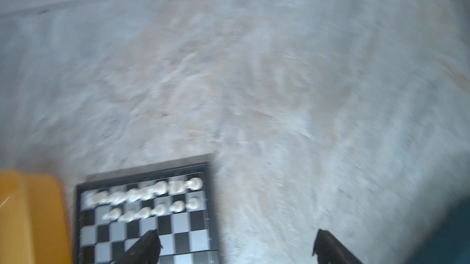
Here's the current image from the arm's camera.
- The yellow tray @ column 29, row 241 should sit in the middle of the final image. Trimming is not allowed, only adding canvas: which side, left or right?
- Left
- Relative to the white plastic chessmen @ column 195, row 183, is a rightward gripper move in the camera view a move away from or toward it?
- Away from
